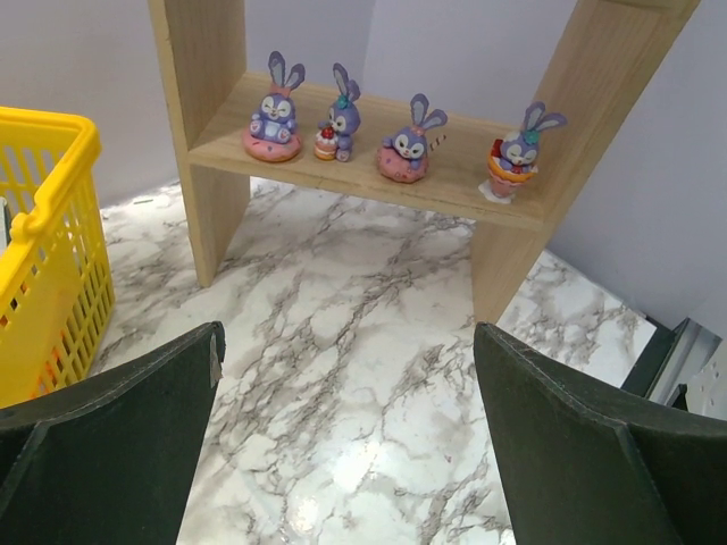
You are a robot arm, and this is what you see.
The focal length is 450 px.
[request] Depth to the point at x=491, y=516, please.
[reply] 46.7 cm
[request] depth check: the point at x=93, y=409 beyond the point at x=649, y=98?
[reply] no
[request] Depth comparison between the point at x=638, y=34 and the point at x=551, y=259: which is farther?
[reply] the point at x=551, y=259
[request] From this vantage point, how far off is the point at x=519, y=76?
[reply] 71.3 cm
[request] Guess how far the point at x=367, y=215 is from the lens.
[reply] 75.9 cm
[request] Please compute the straight-line distance between the point at x=638, y=34 and the point at x=491, y=516.
[reply] 46.8 cm
